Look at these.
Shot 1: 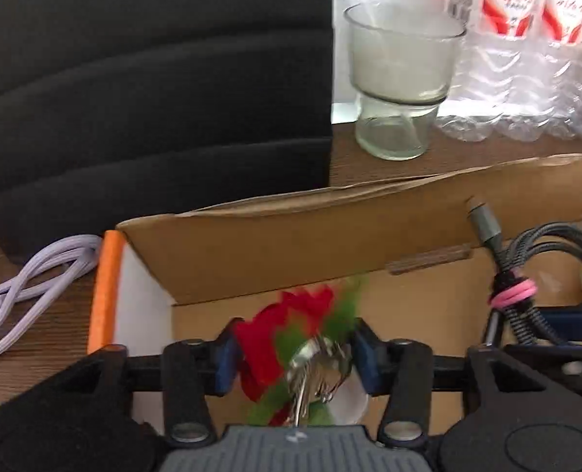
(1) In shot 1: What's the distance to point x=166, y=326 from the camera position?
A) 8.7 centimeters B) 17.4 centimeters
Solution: B
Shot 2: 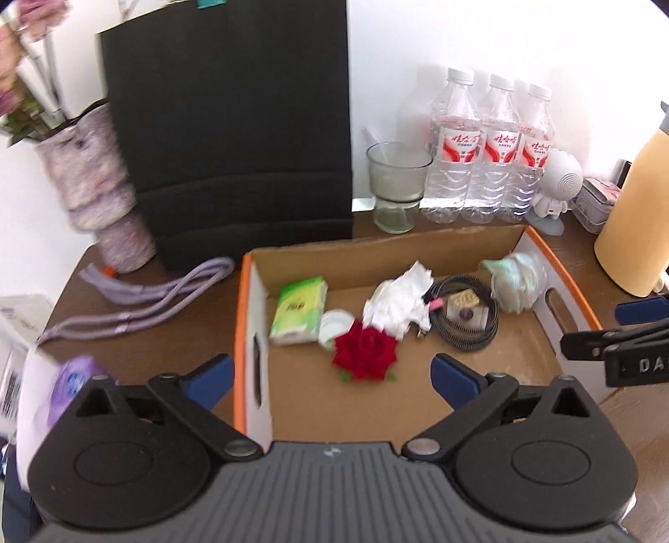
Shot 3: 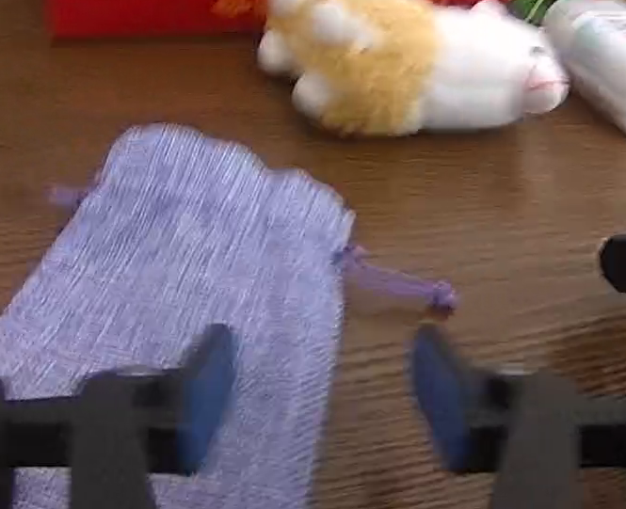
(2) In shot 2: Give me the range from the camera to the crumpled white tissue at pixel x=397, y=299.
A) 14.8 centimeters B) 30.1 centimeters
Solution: B
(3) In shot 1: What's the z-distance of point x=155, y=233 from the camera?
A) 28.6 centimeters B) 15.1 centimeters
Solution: B
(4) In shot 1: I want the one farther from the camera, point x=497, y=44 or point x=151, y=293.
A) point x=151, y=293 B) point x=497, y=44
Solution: B
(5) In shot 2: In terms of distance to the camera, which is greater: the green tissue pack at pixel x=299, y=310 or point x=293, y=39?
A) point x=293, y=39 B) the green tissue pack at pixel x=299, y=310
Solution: B
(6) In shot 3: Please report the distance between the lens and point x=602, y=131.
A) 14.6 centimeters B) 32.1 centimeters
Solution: B
